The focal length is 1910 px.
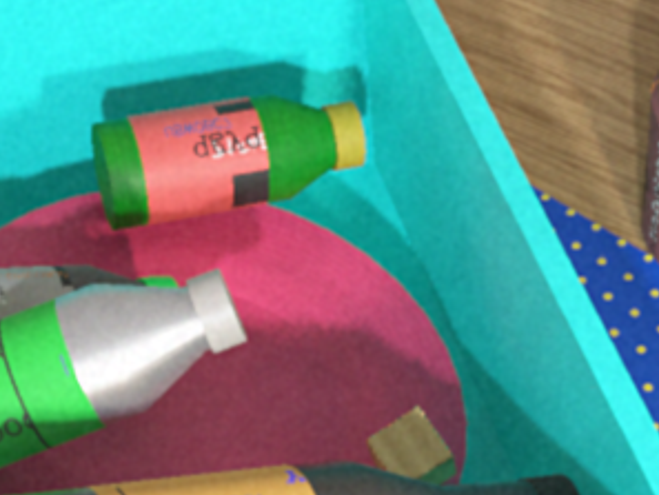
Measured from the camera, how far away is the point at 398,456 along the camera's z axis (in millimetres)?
777

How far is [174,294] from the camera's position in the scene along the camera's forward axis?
73.2 cm

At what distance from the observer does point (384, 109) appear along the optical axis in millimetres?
939

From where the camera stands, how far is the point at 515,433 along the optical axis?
839 mm

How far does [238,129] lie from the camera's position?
33.22 inches

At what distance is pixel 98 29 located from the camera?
890mm

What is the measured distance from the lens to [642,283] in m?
0.94

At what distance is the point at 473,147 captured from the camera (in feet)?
2.56

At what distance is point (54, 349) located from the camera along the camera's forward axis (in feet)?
2.35
